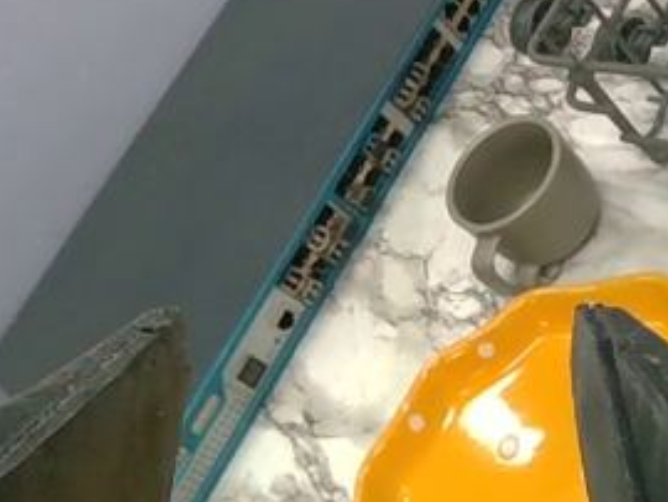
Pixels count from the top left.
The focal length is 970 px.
Let me know the depth of pixel 486,426. [inches] Write numbers in words.
fifteen inches
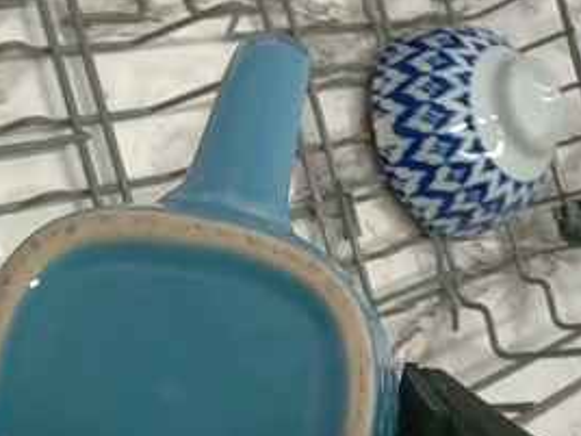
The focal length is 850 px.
Let me know the depth of pixel 499,163. [inches] Write numbers in words.
seventeen inches
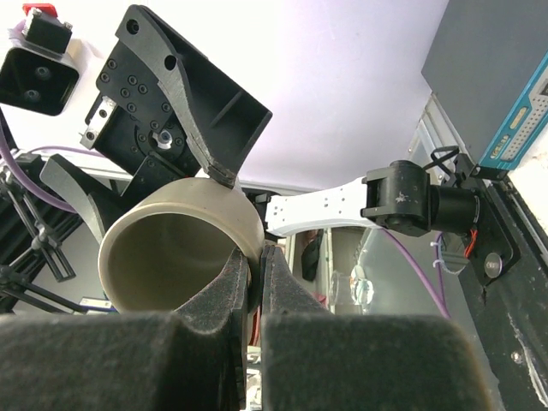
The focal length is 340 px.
Let me know the depth of pixel 344,238. [inches] Write numbers in words.
one hundred sixteen inches
